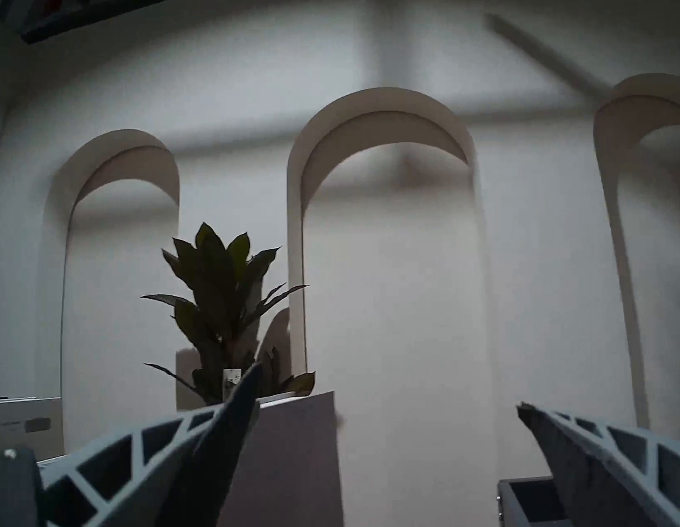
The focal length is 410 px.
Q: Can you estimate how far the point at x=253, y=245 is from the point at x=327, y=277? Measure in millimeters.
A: Around 346 mm.
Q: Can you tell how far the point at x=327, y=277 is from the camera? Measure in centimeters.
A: Around 181.8 cm.
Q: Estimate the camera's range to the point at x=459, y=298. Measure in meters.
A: Around 1.669 m.
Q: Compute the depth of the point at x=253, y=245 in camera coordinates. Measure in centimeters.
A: Around 170.0 cm.
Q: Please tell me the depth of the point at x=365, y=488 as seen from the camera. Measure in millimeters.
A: Around 1583 mm.
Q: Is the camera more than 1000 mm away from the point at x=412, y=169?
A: Yes.
